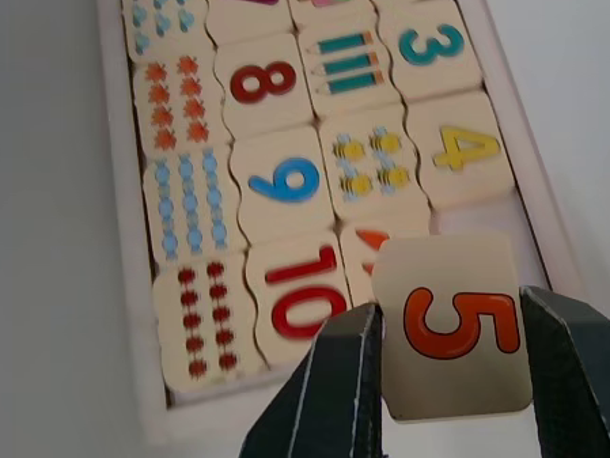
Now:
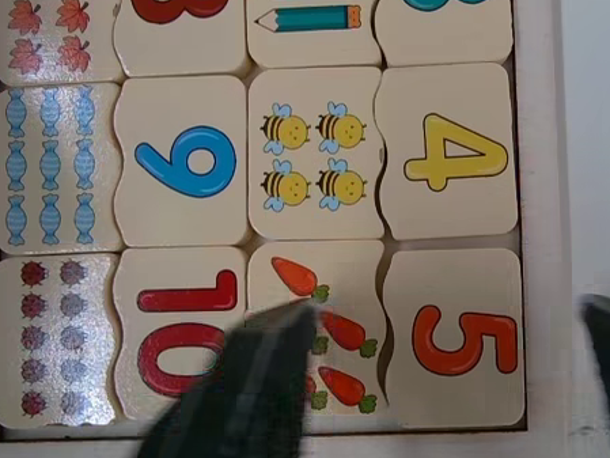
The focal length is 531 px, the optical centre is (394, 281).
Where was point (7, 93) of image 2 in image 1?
[154, 164]
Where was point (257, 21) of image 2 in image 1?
[317, 90]
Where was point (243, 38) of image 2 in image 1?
[309, 102]
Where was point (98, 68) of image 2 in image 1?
[215, 137]
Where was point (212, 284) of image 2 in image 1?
[317, 257]
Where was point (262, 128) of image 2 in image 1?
[333, 152]
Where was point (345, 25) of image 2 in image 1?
[374, 82]
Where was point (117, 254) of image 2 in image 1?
[245, 251]
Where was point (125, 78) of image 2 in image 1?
[234, 140]
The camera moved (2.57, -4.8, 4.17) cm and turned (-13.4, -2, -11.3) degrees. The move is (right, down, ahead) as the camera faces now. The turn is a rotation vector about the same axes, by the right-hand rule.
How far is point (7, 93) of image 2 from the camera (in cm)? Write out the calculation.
In image 1: (154, 164)
Lens distortion: too large to triangulate
Depth ≈ 11.3 cm
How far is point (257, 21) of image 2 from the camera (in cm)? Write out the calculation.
In image 1: (317, 90)
Lens distortion: small
Without the rotation = (317, 90) rotated by (13.4, 2, 11.3) degrees = (384, -76)
Disparity in x = 384 - 257 = 127 px
Pixels from centre = 384 - 394 = -10 px
Depth = (focal length · move right - pixels from centre · move ahead) / disparity = (531 · 2.57 - (-10) · 4.17) / 127 = (1364.67 - (-41.7)) / 127 = 1406.37 / 127 = 11.1 cm
